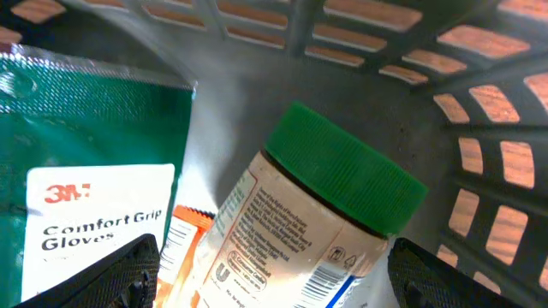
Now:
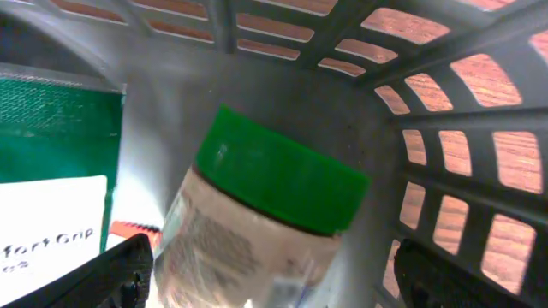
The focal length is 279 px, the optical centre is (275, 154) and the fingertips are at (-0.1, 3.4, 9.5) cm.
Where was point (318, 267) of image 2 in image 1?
[364, 263]
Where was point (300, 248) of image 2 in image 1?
[350, 241]
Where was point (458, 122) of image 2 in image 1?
[524, 134]
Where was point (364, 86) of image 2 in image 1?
[423, 93]
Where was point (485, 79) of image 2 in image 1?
out of view
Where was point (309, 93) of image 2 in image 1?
[366, 97]
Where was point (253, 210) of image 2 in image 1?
[312, 197]
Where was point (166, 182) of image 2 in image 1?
[226, 173]
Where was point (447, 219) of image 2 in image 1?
[503, 231]
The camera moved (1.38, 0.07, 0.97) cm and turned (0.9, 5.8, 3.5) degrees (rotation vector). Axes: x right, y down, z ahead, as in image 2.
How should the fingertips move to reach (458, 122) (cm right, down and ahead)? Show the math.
In image 1: (524, 134)
Lens distortion: small
With the camera's turn undone = (524, 134) rotated by (-0.9, -5.8, -3.5) degrees = (476, 127)
Disparity in x = 476 - 458 = 18 px
Pixels from centre = 476 - 275 = 201 px
Depth = (focal length · move right - pixels from centre · move ahead) / disparity = (279 · 1.38 - 201 · 0.97) / 18 = (385.02 - 194.97) / 18 = 190.05 / 18 = 10.6 cm
Right of the camera = (x - centre x) · depth / focal length = (458 - 275) · 10.6 / 279 = 7.0 cm
Down from the camera = (y - centre y) · depth / focal length = (122 - 154) · 10.6 / 279 = -1.2 cm
From the fingertips = (right, down, depth) - fingertips = (7.0, -1.2, 10.6) - (-0.1, 3.4, 9.5) = (7.1, -4.6, 1.1) cm
If I closed now, would that point be between the fingertips? no
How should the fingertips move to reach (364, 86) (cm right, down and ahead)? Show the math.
In image 1: (423, 93)
Lens distortion: small
With the camera's turn undone = (423, 93) rotated by (-0.9, -5.8, -3.5) degrees = (385, 93)
Disparity in x = 385 - 364 = 21 px
Pixels from centre = 385 - 275 = 110 px
Depth = (focal length · move right - pixels from centre · move ahead) / disparity = (279 · 1.38 - 110 · 0.97) / 21 = (385.02 - 106.7) / 21 = 278.32 / 21 = 13.3 cm
Right of the camera = (x - centre x) · depth / focal length = (364 - 275) · 13.3 / 279 = 4.2 cm
Down from the camera = (y - centre y) · depth / focal length = (86 - 154) · 13.3 / 279 = -3.2 cm
From the fingertips = (right, down, depth) - fingertips = (4.2, -3.2, 13.3) - (-0.1, 3.4, 9.5) = (4.3, -6.6, 3.8) cm
If I closed now, would that point be between the fingertips? no
